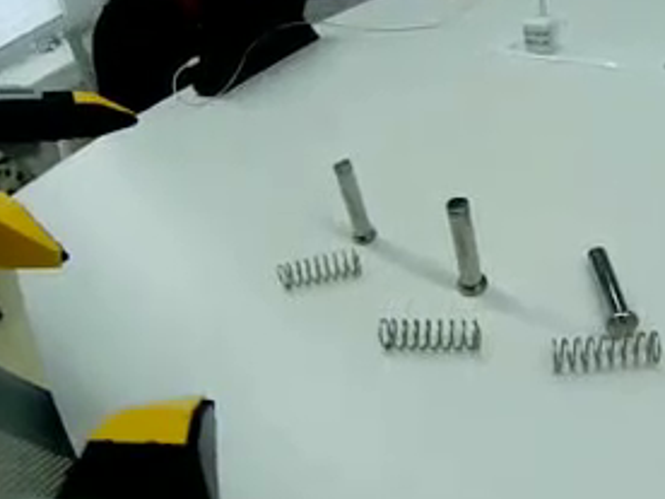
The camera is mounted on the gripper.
Input: Which is farther from the spot the photo was taken from, pixel (x=630, y=254) or pixel (x=352, y=30)?
Output: Pixel (x=352, y=30)
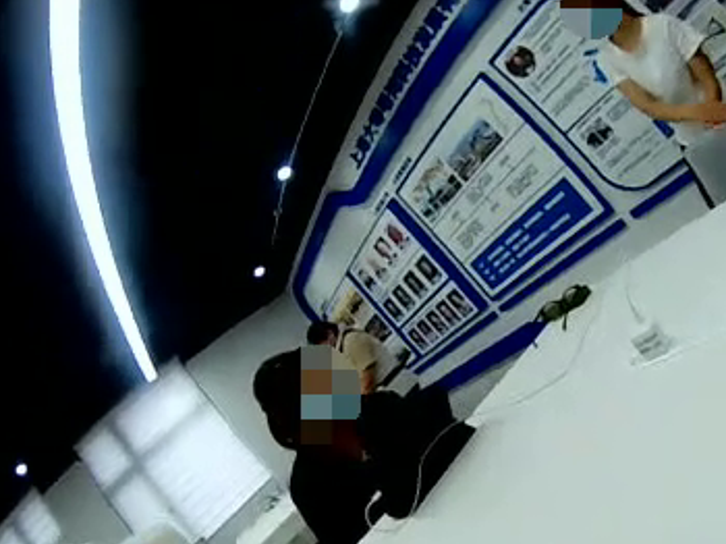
Input: Which is farther from the spot the photo was taken from, pixel (x=393, y=331) or pixel (x=511, y=281)?
Output: Pixel (x=393, y=331)
